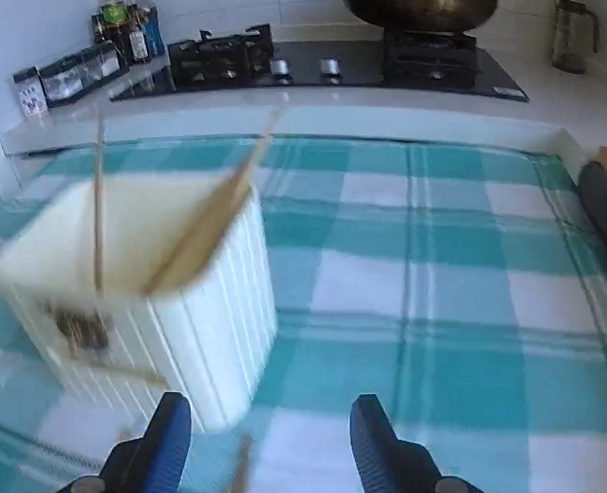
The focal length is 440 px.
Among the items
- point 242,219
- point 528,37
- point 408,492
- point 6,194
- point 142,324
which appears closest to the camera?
point 408,492

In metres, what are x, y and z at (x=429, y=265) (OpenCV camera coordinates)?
(0.117, 0.016, 0.399)

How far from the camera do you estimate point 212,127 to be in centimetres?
66.0

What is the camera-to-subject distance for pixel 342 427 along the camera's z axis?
0.894 feet

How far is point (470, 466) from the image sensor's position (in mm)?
239

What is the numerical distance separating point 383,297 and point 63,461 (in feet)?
0.932

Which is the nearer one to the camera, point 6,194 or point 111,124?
point 111,124

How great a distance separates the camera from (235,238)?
0.245 meters

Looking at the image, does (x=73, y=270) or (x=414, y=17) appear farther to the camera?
(x=414, y=17)

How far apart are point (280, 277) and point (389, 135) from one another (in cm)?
31.5

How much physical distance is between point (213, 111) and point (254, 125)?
2.68 inches

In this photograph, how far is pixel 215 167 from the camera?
59.1cm

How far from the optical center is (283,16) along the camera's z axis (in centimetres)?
105.8

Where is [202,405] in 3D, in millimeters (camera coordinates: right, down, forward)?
(-61, 97, 253)

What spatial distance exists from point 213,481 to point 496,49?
1128mm

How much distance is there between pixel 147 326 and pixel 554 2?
1.176 metres

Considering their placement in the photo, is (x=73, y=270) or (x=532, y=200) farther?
(x=532, y=200)

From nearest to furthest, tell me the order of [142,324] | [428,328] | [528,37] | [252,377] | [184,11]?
[142,324]
[252,377]
[428,328]
[528,37]
[184,11]

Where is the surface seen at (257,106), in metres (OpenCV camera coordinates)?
(-0.065, -0.210, 0.633)

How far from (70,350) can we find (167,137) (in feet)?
1.656

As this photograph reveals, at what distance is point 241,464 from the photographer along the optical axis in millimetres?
253

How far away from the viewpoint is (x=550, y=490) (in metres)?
0.215

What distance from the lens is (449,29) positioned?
69.1cm
